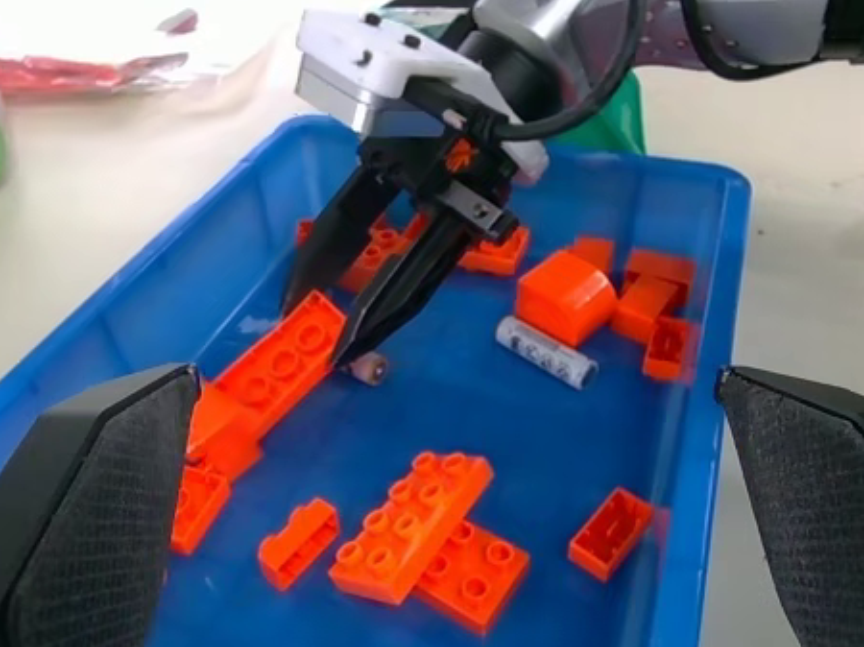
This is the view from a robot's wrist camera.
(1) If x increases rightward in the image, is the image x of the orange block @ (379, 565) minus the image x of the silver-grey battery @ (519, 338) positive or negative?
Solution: negative
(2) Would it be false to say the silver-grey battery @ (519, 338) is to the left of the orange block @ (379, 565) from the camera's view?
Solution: yes
